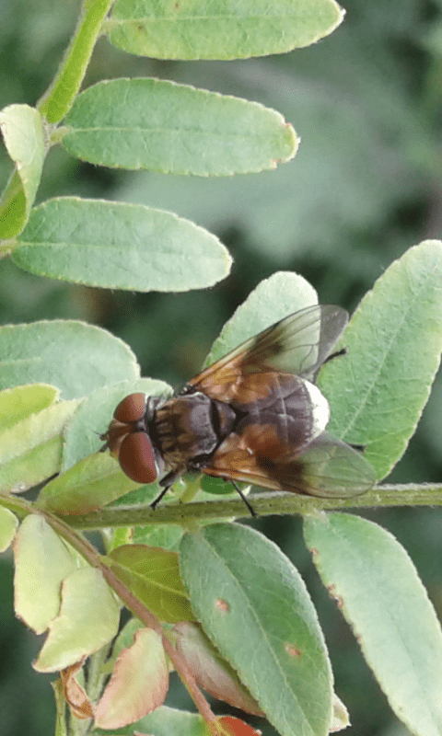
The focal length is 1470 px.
Grasp planning: width of the green leaf at (176, 129), in mm? No need to be exact. Number only. 5
Roughly how long would you say the green leaf at (176, 129) is, in mm? No need to be exact. Number only. 12
